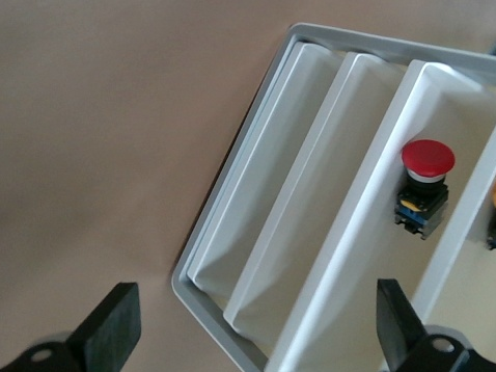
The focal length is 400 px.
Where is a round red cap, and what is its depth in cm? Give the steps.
Pixel: (429, 158)
Opposite edges: (402, 158), (453, 158)
Size in the image = 453 − 402 = 51 px
Physical size ≈ 3.8 cm
Depth = focal length × physical size / size in the image = 400 × 3.8 / 51 = 29.8 cm
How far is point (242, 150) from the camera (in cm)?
38.6
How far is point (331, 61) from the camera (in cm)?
37.7
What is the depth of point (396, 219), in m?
0.342
